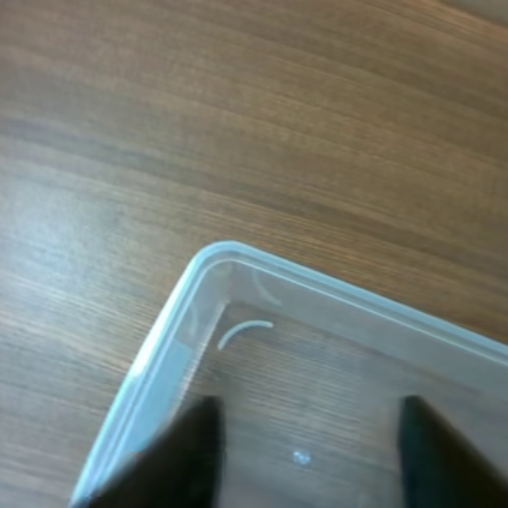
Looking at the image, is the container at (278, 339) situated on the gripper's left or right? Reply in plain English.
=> Relative to the end effector, the container at (278, 339) falls on the left.
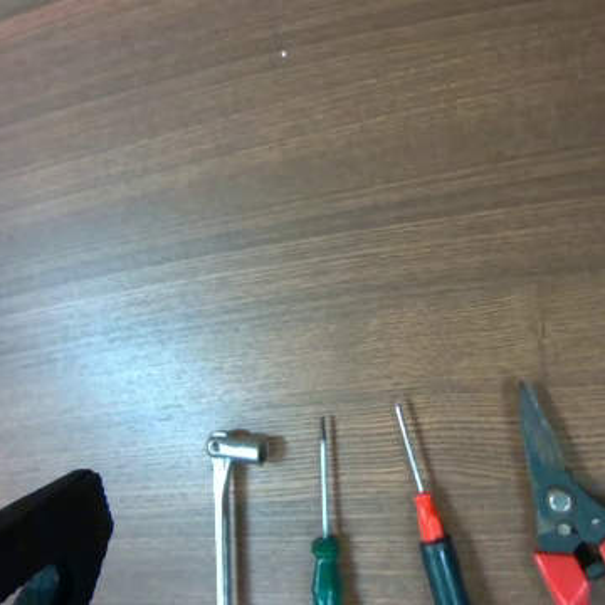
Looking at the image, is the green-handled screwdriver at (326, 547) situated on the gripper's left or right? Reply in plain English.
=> Relative to the end effector, the green-handled screwdriver at (326, 547) falls on the left.
